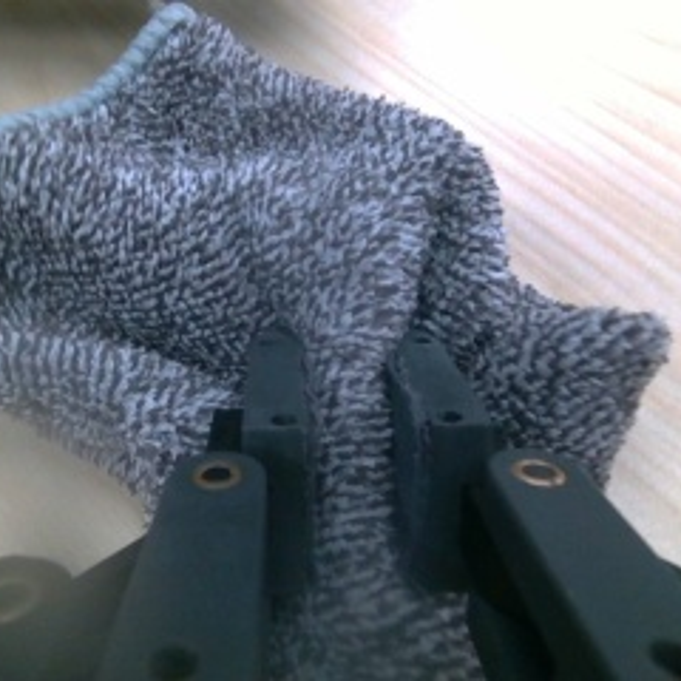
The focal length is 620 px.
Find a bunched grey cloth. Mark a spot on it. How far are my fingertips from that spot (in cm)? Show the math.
Where the fingertips would meet: at (334, 375), depth ≈ 11.2 cm
Bunched grey cloth: at (154, 268), depth ≈ 10.2 cm
Ahead = object depth - fingertip depth = 10.2 - 11.2 = -1.0 cm
Right of the fingertips ≈ -3.0 cm
Down from the fingertips ≈ -1.8 cm
Distance = √(ahead² + right² + down²) = √((-1.0)² + (-3.0)² + (-1.8)²) = 3.6 cm
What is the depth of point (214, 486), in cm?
6.7
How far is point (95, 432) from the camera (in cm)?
9.4
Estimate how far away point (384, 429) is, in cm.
8.9
